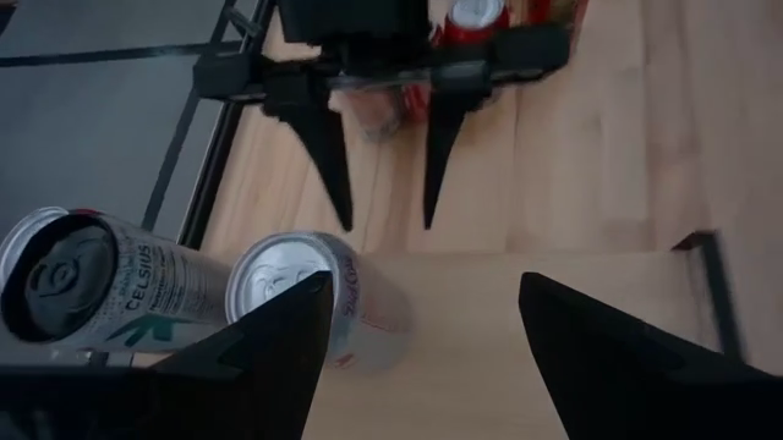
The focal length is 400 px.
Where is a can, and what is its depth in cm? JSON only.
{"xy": [113, 291], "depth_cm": 14.8}
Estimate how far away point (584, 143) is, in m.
0.43
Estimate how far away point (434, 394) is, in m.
0.25
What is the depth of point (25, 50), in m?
2.29
